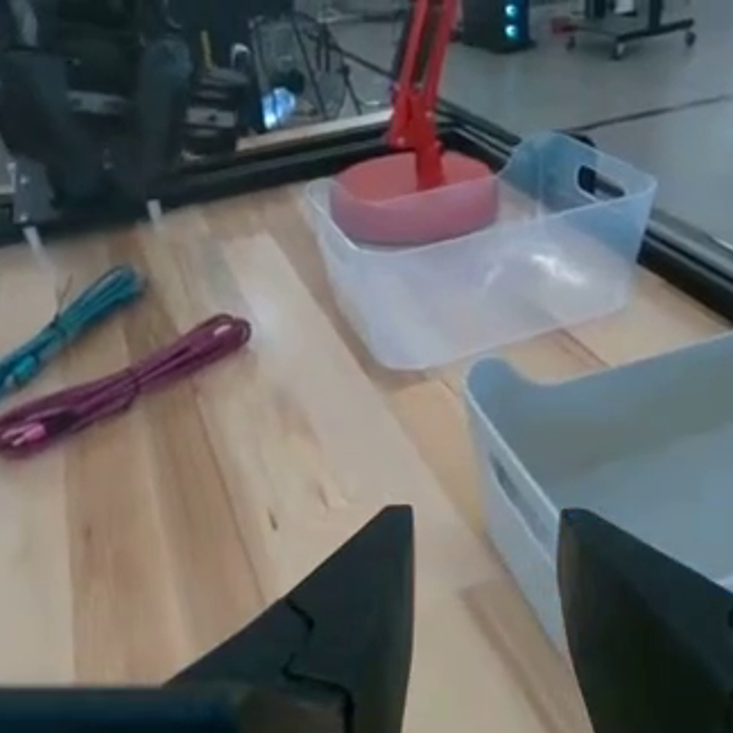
If the gripper kept going straight, would its path pass within 2 centimeters of the white bin @ x=440, y=302? Yes or no? Answer: no
Would going 10 centimeters forward take the gripper's fingertips beyond the white bin @ x=440, y=302? Yes or no? Answer: no
